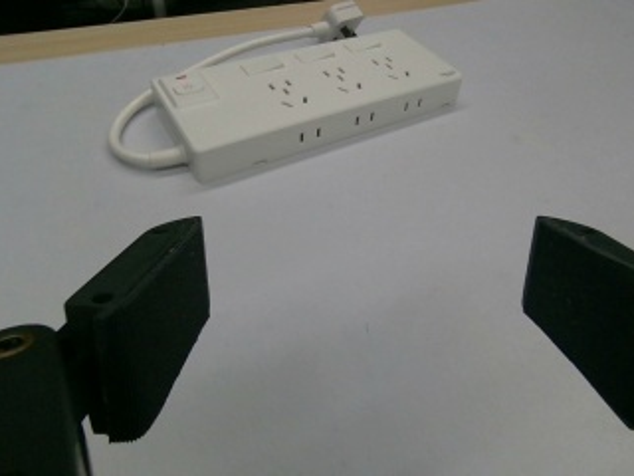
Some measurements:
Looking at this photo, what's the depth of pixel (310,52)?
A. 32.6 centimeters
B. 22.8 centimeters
A
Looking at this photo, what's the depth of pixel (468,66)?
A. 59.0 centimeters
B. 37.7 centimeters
B
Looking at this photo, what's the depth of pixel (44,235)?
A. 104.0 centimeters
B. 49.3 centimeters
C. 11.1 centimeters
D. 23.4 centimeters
D
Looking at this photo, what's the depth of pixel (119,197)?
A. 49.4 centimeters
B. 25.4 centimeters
B
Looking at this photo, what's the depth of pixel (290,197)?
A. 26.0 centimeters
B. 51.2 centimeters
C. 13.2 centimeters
A
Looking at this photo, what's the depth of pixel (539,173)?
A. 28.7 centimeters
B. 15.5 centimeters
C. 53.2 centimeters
A
